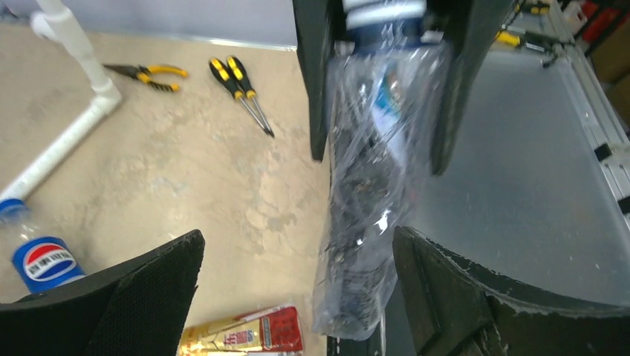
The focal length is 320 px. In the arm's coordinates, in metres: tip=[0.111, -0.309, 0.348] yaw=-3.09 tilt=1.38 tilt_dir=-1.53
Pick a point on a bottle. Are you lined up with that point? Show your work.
Bottle: at (47, 266)
Going straight down, the gripper lands at: (299, 317)
Offset right in the picture ~ -0.311 m
Offset up in the picture ~ 0.052 m
Picture right, in the arm's axes = (cos(yaw), sin(yaw)) = (cos(-3.09), sin(-3.09)) = (-0.999, -0.052)
Picture up, in the arm's axes = (-sin(yaw), cos(yaw)) = (0.052, -0.999)
Move = offset right * picture right + offset up * picture up = -0.311 * (-0.999, -0.052) + 0.052 * (0.052, -0.999) = (0.313, -0.036) m
Target = tip + move = (0.111, -0.309) + (0.313, -0.036) = (0.424, -0.345) m
Distance to move = sqrt(0.313**2 + (-0.036)**2) = 0.315 m
Lined up (within 0.02 m)? 0.315 >= 0.02, so no
